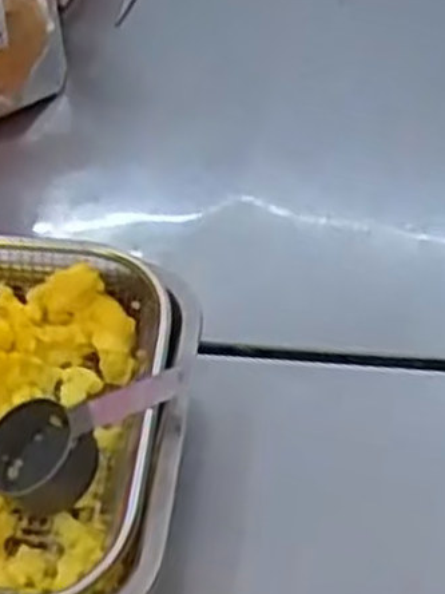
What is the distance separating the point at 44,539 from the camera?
53.0cm

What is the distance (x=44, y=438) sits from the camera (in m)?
0.550

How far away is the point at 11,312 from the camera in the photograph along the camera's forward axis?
1.898 feet

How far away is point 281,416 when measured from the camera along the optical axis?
64.3 centimetres

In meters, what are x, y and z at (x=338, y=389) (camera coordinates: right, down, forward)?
(0.071, 0.057, 0.632)

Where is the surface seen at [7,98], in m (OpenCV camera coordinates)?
(-0.157, -0.145, 0.733)

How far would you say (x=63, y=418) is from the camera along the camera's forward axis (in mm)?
538

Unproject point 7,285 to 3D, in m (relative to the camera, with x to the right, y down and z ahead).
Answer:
(-0.126, -0.007, 0.590)

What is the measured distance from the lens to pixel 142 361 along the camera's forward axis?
0.577 meters

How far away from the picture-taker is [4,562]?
1.670ft

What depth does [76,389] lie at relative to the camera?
1.885ft

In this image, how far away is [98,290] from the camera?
1.903 feet
